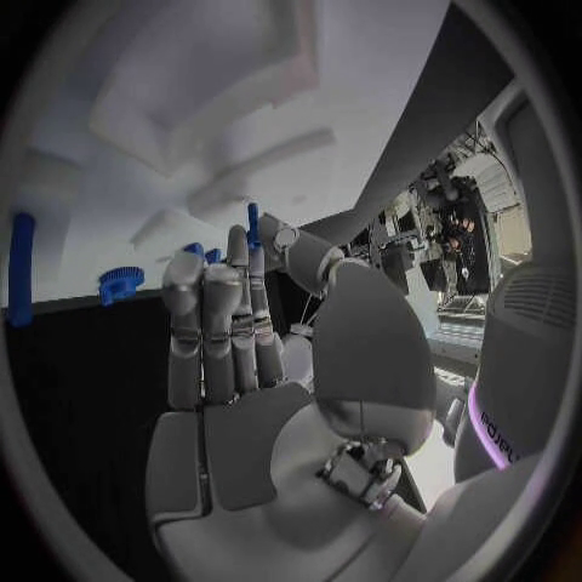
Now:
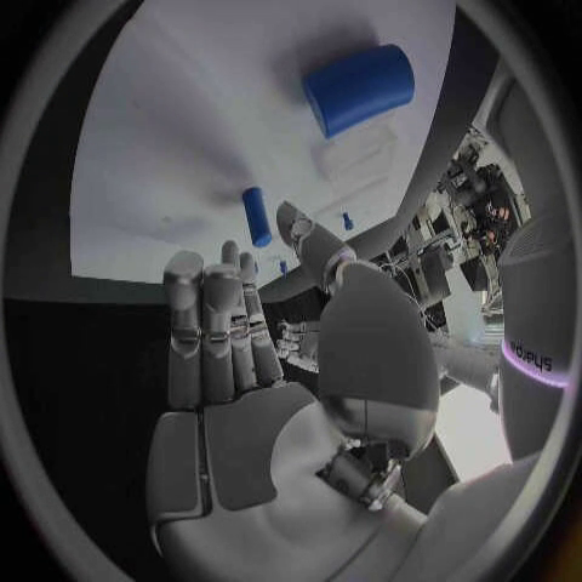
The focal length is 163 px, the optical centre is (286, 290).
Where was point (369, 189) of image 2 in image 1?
[288, 154]
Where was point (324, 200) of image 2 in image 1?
[190, 178]
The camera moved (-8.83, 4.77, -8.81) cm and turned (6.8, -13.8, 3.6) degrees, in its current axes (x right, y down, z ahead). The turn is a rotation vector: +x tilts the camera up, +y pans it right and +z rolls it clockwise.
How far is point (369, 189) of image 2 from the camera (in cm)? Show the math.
Match in image 1: (288, 154)
Lens distortion: too large to triangulate
Depth by eye ≈ 18.1 cm
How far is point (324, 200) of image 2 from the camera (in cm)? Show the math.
Match in image 1: (190, 178)
Lens distortion: too large to triangulate
Depth by eye ≈ 18.8 cm
